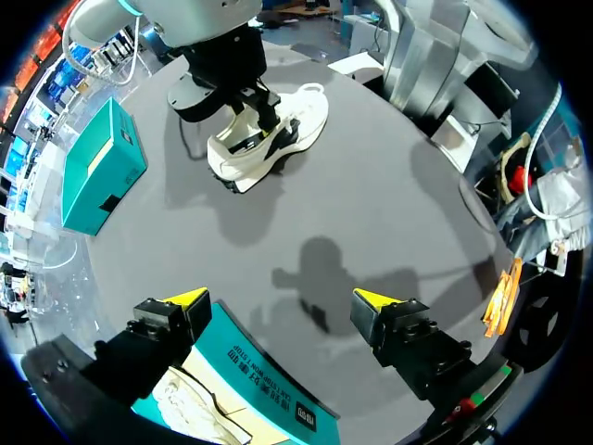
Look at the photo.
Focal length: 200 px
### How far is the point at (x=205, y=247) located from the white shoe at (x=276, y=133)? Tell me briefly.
Around 9.8 inches, point to point.

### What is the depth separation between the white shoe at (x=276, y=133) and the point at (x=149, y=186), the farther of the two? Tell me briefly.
3.6 inches, approximately.

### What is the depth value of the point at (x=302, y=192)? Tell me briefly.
About 14.5 inches.

